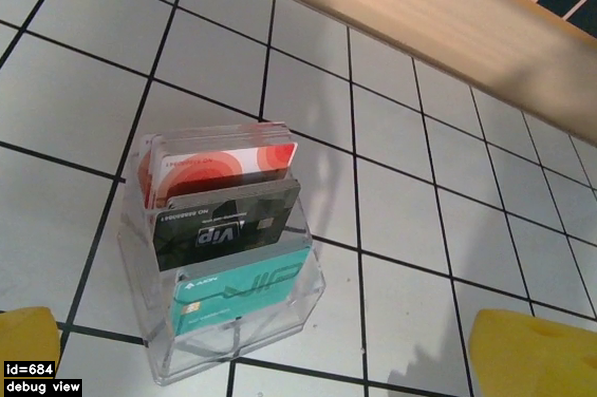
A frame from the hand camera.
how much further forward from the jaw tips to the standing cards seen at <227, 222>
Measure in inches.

5.5

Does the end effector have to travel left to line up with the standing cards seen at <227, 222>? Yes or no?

yes

